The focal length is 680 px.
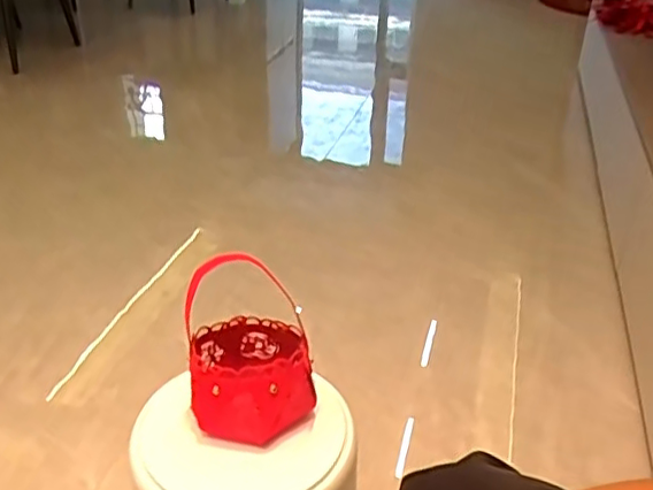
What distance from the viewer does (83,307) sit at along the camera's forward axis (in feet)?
4.377

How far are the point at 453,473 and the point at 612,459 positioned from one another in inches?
28.73

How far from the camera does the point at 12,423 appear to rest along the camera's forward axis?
3.480ft

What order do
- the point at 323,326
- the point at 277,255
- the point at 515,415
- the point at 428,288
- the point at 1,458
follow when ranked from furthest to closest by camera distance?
the point at 277,255
the point at 428,288
the point at 323,326
the point at 515,415
the point at 1,458

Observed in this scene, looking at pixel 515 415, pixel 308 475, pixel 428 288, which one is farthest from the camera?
pixel 428 288

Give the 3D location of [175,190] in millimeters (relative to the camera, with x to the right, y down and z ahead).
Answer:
(-372, -134, 1671)

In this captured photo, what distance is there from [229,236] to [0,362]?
1.927ft

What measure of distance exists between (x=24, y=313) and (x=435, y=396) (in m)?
0.780

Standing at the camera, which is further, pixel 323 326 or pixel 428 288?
pixel 428 288

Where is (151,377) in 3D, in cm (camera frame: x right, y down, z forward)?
(-27.9, 21.1, 108.0)

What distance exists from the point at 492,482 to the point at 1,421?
91.2cm

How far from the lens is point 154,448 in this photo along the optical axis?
2.090ft

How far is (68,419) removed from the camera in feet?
3.490

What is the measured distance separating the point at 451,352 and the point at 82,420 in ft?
2.093

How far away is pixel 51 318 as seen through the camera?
4.261ft

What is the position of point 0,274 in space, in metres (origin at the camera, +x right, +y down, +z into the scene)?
(-0.651, 0.059, 1.356)

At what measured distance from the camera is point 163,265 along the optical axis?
1.461 m

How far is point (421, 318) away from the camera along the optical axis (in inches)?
54.08

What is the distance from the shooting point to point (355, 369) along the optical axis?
1188 mm

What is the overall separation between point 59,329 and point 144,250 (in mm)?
259

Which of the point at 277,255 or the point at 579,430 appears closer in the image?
the point at 579,430

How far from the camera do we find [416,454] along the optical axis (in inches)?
41.82
